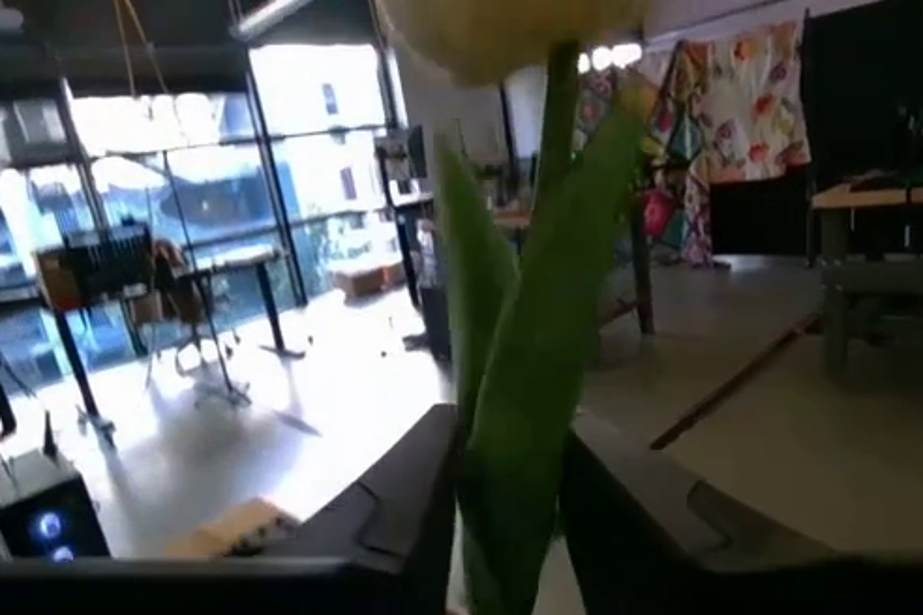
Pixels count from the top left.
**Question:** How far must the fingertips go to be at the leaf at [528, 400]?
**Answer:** 1.9 cm.

